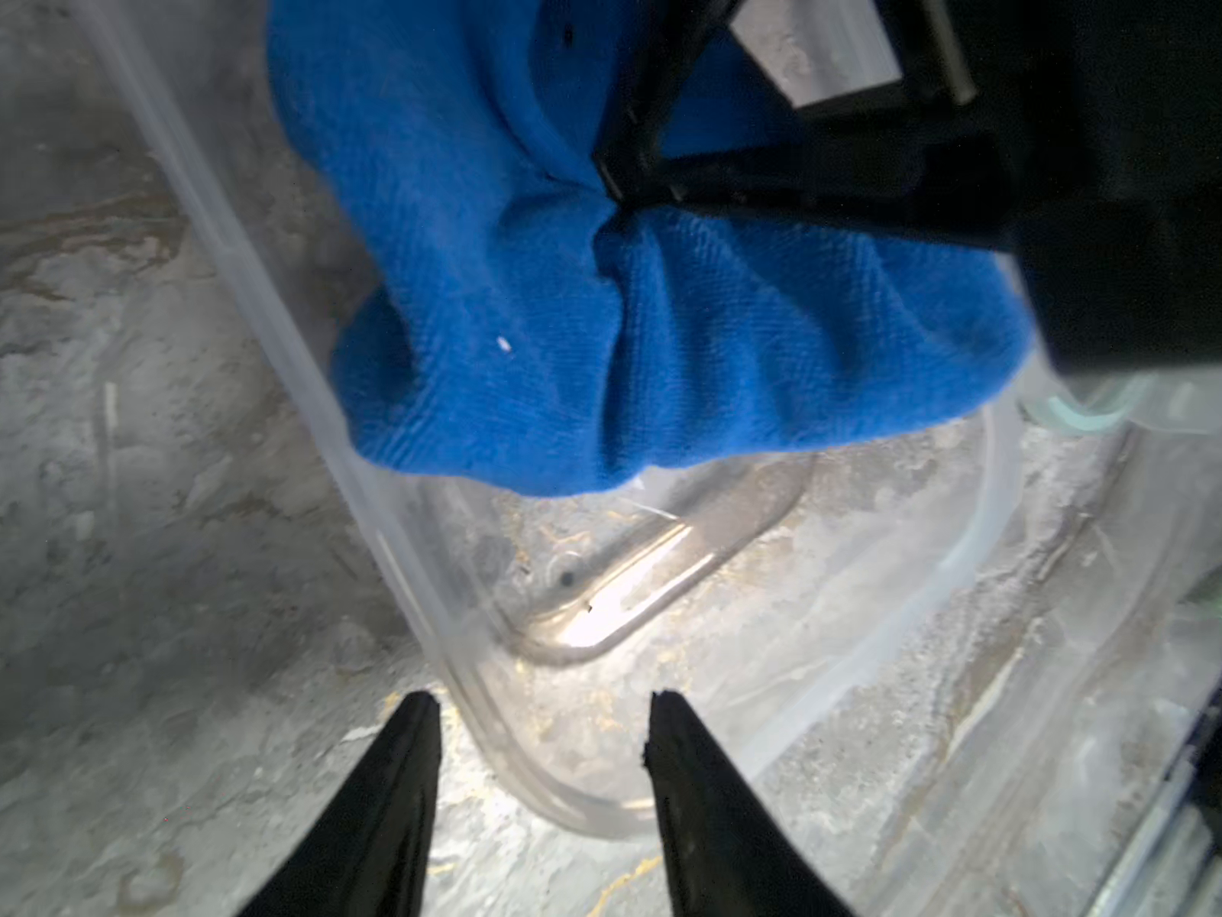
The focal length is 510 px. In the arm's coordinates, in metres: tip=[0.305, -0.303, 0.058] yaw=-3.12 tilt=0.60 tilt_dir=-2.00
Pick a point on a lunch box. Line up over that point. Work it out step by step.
Lunch box: at (588, 627)
Where the gripper would land: (500, 645)
Gap right in the image ~ 0.026 m
Gap up in the image ~ 0.002 m
Image right, in the arm's axes = (cos(yaw), sin(yaw)) = (cos(-3.12), sin(-3.12)) = (-1.000, -0.022)
Image up, in the arm's axes = (-sin(yaw), cos(yaw)) = (0.022, -1.000)
Move = gap right * image right + gap up * image up = 0.026 * (-1.000, -0.022) + 0.002 * (0.022, -1.000) = (-0.026, -0.003) m
New position = tip + move = (0.305, -0.303) + (-0.026, -0.003) = (0.279, -0.306) m
Distance to move = sqrt((-0.026)**2 + (-0.003)**2) = 0.026 m
Lined up before moving (within 0.02 m)? 0.026 >= 0.02, so no
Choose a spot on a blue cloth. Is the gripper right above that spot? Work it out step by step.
Blue cloth: at (539, 358)
Where the gripper would land: (500, 645)
Gap right in the image ~ -0.002 m
Gap up in the image ~ 0.064 m
Image right, in the arm's axes = (cos(yaw), sin(yaw)) = (cos(-3.12), sin(-3.12)) = (-1.000, -0.022)
Image up, in the arm's axes = (-sin(yaw), cos(yaw)) = (0.022, -1.000)
Move = gap right * image right + gap up * image up = -0.002 * (-1.000, -0.022) + 0.064 * (0.022, -1.000) = (0.003, -0.064) m
New position = tip + move = (0.305, -0.303) + (0.003, -0.064) = (0.308, -0.367) m
Distance to move = sqrt(0.003**2 + (-0.064)**2) = 0.064 m
Lined up (within 0.02 m)? 0.064 >= 0.02, so no
